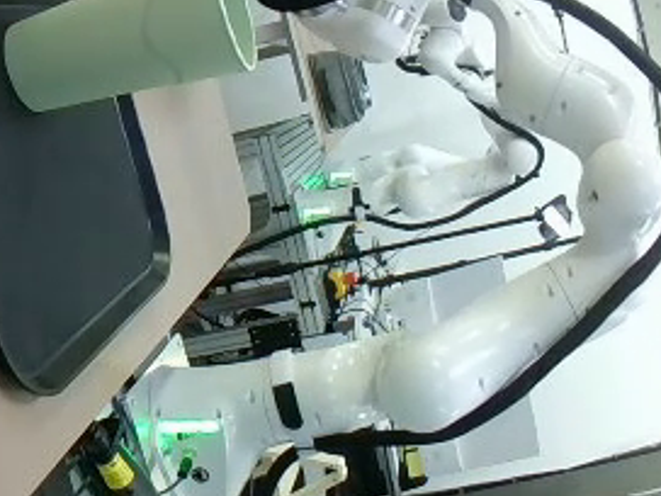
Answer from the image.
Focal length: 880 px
Work out which of the spot at (176, 100) and the spot at (647, 390) is closer to the camera. Answer: The spot at (176, 100) is the nearer one.
The spot at (113, 324) — depth? Answer: Somewhere near 0.640 metres.
I'd like the distance from the camera to the spot at (625, 154). Answer: 0.996 metres, roughly.
Would you say the spot at (78, 198) lies more than 0.9 metres from where the camera is? Answer: no
Which is closer to the camera if you compare the spot at (227, 472) and the spot at (144, 193)? Answer: I'd say the spot at (144, 193).
Q: distance between the spot at (625, 154) and the spot at (144, 193)? Answer: Around 0.557 metres, point to point.
